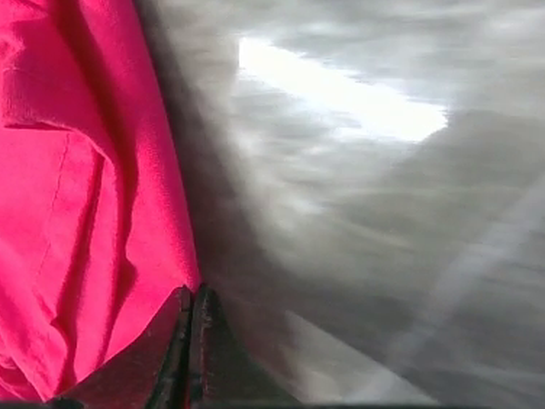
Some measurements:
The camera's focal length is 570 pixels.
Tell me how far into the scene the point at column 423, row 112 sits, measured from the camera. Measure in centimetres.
around 10.7 centimetres

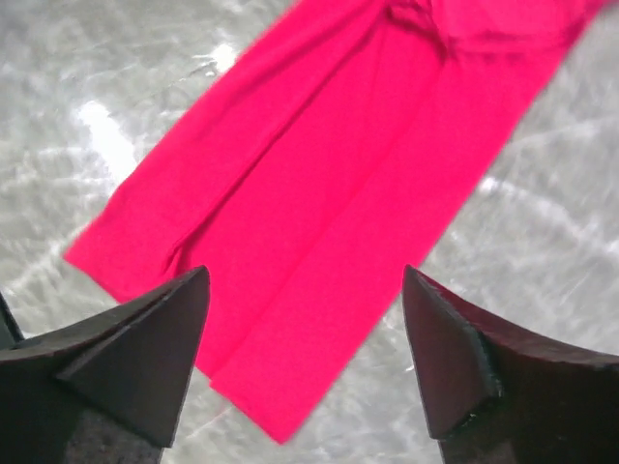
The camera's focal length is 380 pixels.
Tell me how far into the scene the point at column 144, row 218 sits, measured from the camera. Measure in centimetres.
around 33.4 centimetres

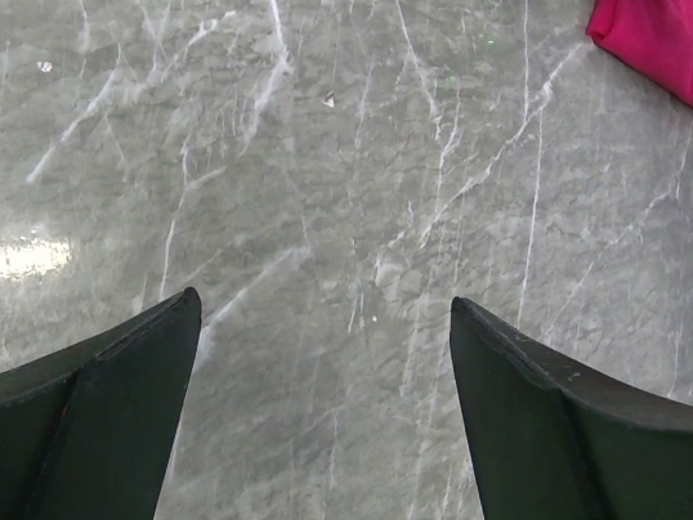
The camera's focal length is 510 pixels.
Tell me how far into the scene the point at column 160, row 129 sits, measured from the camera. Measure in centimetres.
around 30.3 centimetres

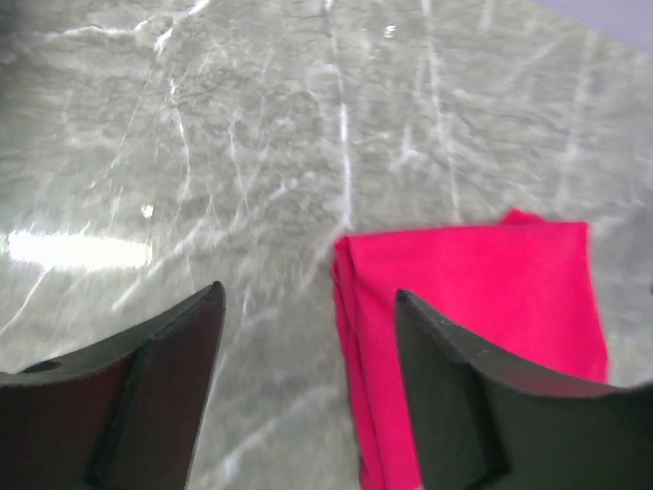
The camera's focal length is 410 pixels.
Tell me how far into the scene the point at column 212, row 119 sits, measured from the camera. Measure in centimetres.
around 28.7 centimetres

